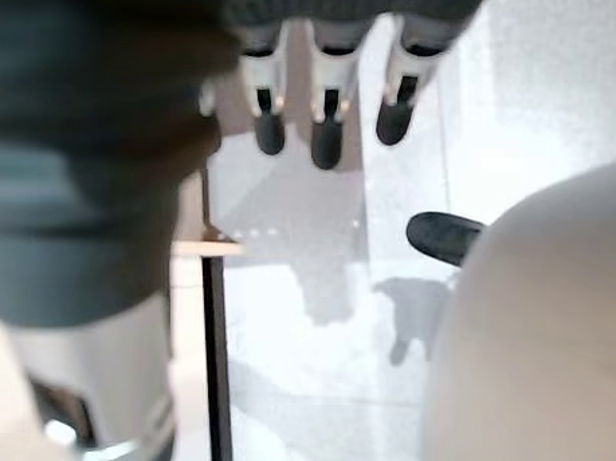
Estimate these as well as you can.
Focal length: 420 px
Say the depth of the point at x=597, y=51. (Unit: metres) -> ~0.598 m
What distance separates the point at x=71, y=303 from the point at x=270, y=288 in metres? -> ~0.653 m
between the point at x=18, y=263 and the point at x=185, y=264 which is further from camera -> the point at x=185, y=264
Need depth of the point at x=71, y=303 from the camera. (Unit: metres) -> ~0.068 m
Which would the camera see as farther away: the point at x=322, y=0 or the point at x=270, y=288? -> the point at x=270, y=288
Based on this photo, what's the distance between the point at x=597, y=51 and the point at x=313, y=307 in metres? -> ~0.517 m
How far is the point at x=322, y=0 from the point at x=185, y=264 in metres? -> ~0.589 m
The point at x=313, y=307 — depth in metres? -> ~0.689 m
